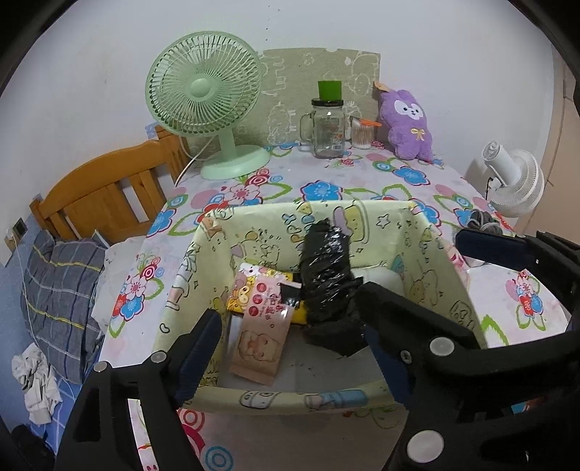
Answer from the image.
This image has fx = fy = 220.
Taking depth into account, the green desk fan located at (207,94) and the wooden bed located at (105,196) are 59.6 centimeters apart.
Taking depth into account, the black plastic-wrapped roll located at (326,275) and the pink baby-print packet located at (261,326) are 6.8 centimeters apart.
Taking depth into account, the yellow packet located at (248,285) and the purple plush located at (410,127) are 53.4 centimeters apart.
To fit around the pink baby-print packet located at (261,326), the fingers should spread 3.9 centimeters.
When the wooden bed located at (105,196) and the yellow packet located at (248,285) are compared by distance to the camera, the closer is the yellow packet.
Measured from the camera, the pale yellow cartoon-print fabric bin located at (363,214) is 18.6 centimeters away.
